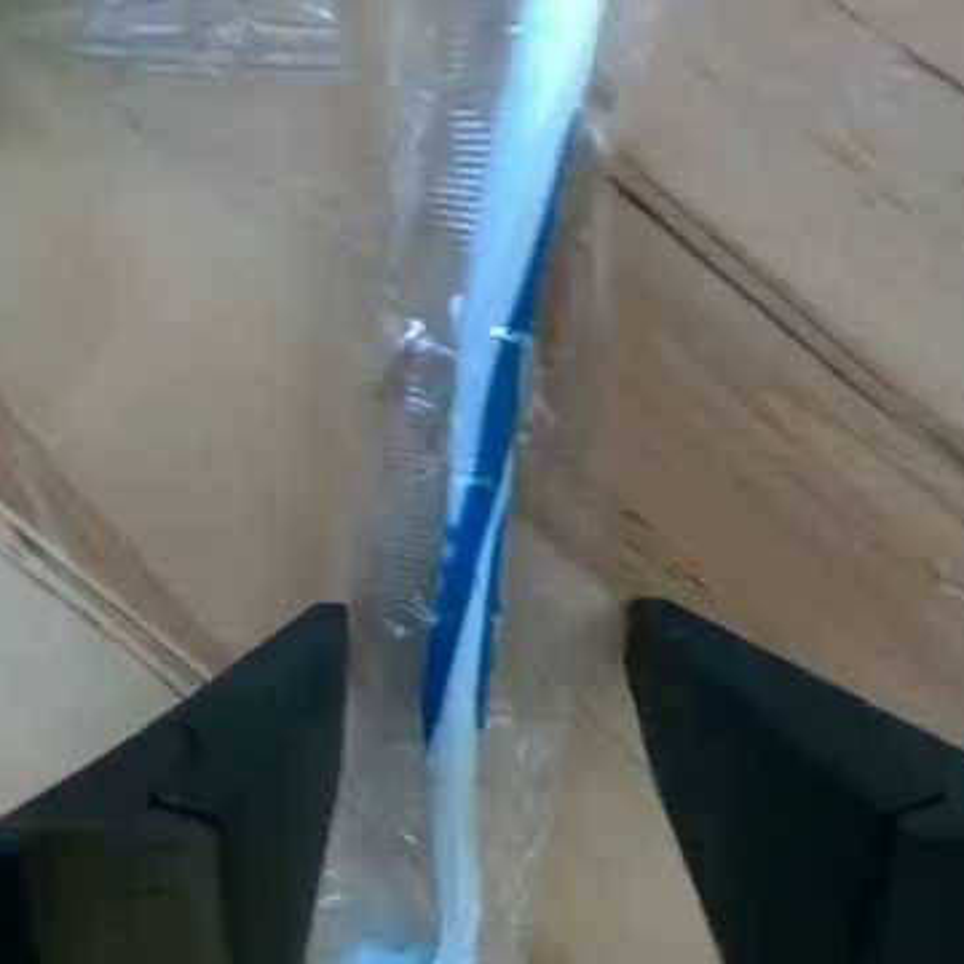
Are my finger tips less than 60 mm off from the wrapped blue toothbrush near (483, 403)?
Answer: Yes.
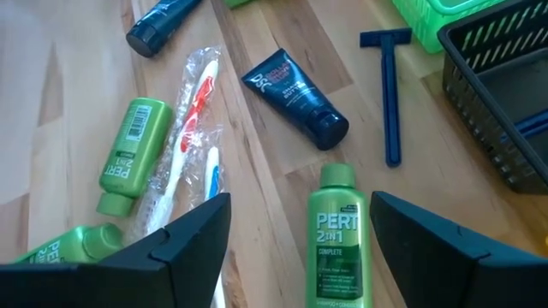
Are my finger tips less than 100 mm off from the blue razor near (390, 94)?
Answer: No.
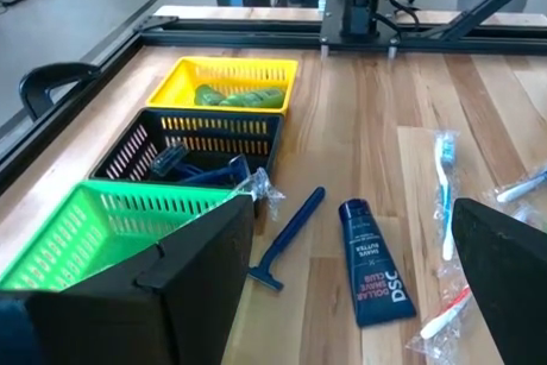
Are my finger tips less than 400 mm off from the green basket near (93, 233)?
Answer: Yes.
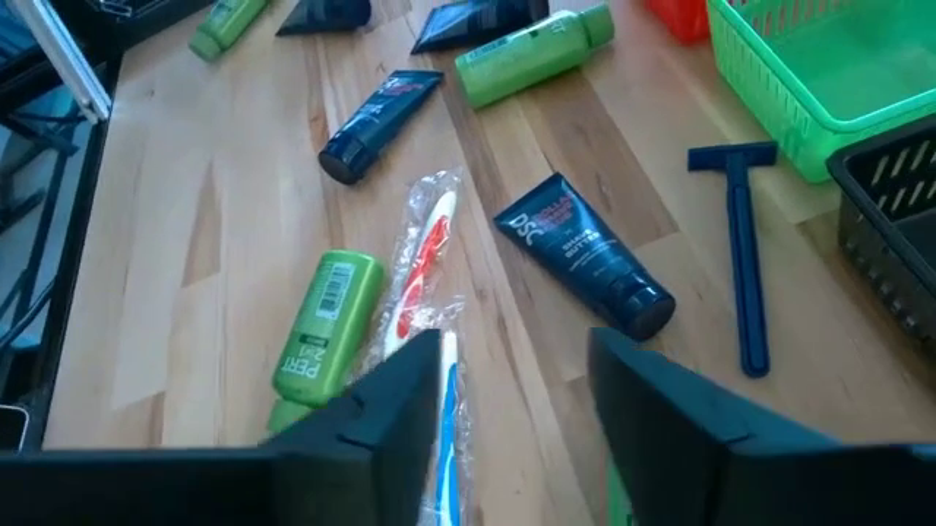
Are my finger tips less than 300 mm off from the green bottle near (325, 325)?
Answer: Yes.
